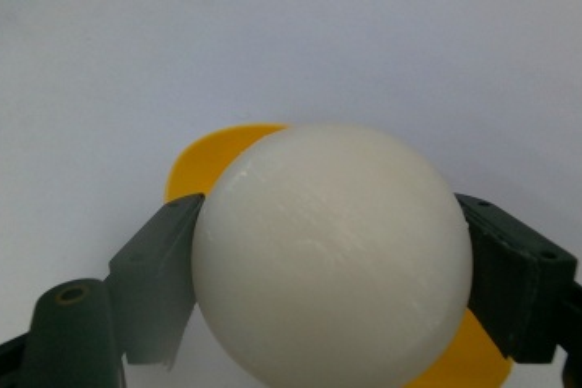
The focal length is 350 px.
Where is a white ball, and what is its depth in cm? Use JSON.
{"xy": [333, 265], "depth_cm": 6.5}
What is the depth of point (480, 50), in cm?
20.2
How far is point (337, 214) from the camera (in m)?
0.067
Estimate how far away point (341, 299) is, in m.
0.064
